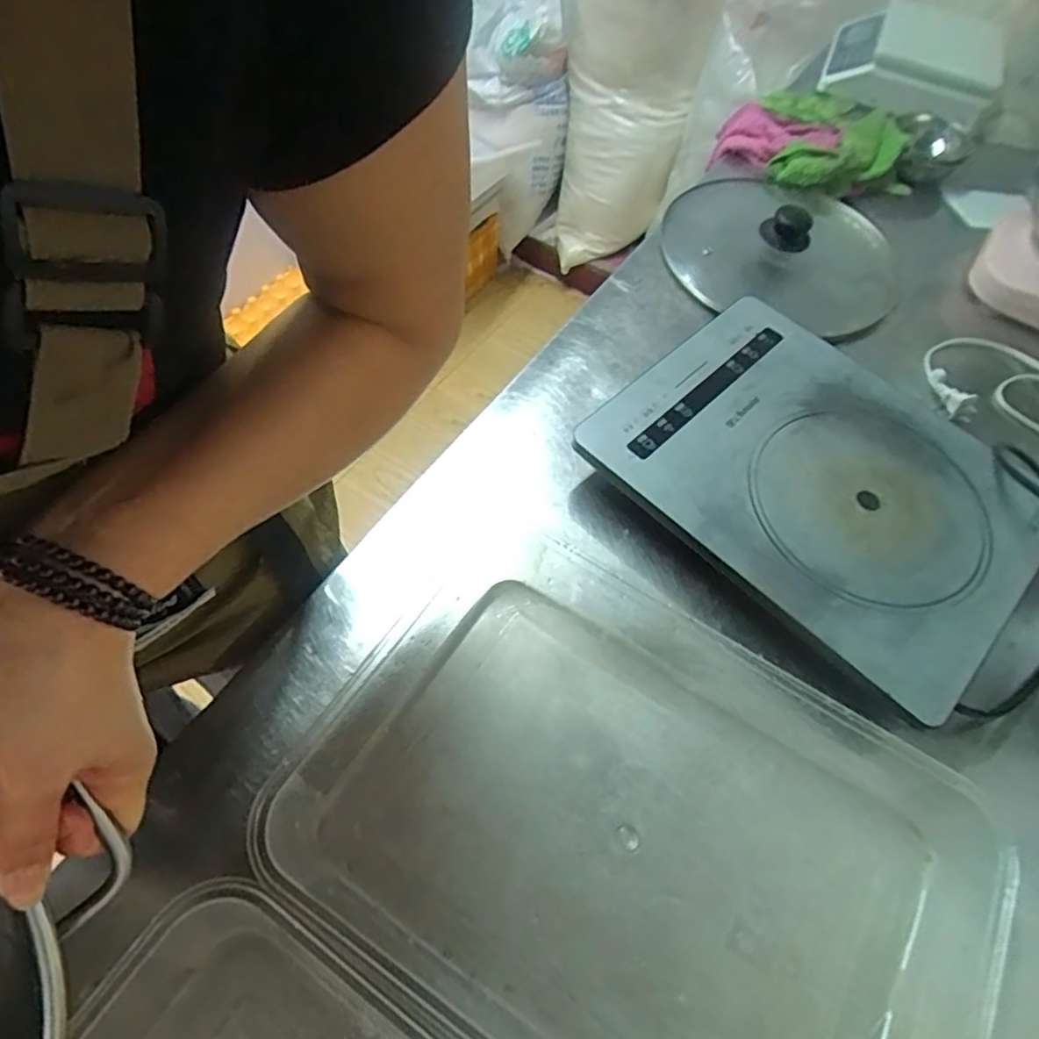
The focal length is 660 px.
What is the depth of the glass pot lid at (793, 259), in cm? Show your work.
Edges: (660, 226), (898, 287)
True size ≈ 28.6 cm
Apparent size = √((898 - 660)² + (287 - 226)²) = 246 px
Distance = focal length × true size / apparent size = 660 × 28.6 / 246 = 76.7 cm
